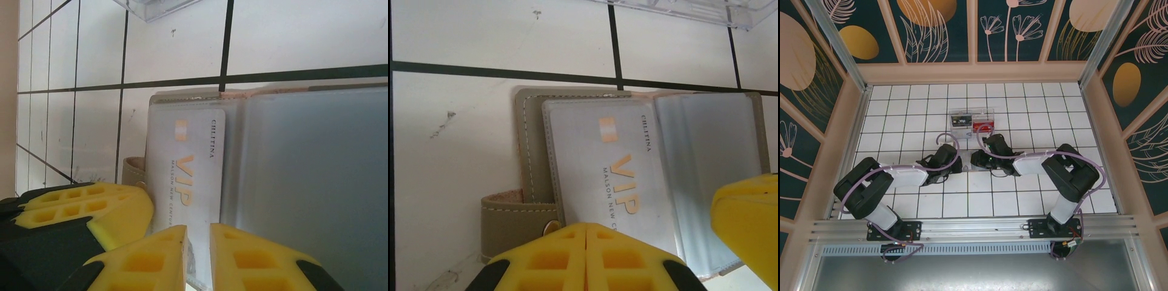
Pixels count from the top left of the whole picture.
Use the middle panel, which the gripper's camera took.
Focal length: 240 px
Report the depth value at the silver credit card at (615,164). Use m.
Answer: 0.109
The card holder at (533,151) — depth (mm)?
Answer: 101
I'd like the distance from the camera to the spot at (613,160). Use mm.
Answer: 109
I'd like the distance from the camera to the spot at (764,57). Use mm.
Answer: 184
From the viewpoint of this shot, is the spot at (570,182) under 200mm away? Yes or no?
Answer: yes
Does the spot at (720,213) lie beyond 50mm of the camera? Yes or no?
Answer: yes
